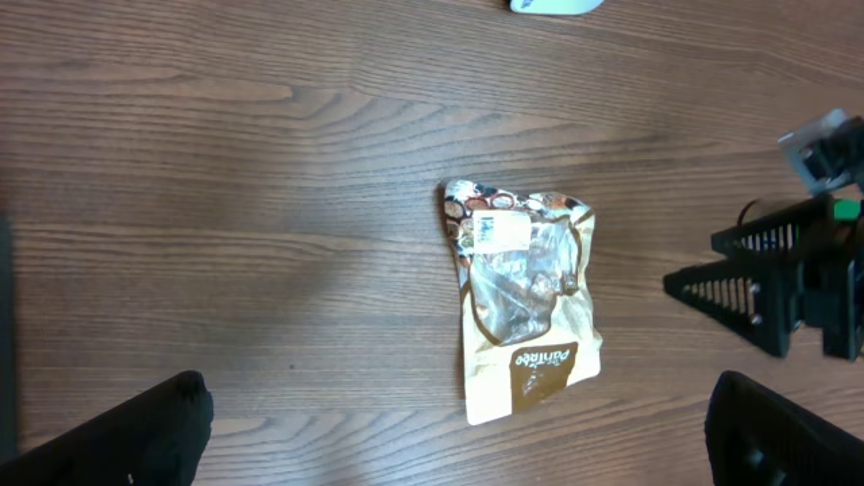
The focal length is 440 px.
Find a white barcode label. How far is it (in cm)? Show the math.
Pixel: (502, 227)
Edges: (474, 232), (531, 232)
Apparent span = 531 − 474 = 57 px
Actual span ≈ 5.5 cm
Depth = focal length × actual span / apparent span = 440 × 5.5 / 57 = 42.5 cm
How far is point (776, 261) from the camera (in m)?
0.254
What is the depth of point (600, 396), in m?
0.464
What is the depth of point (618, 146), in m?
0.444
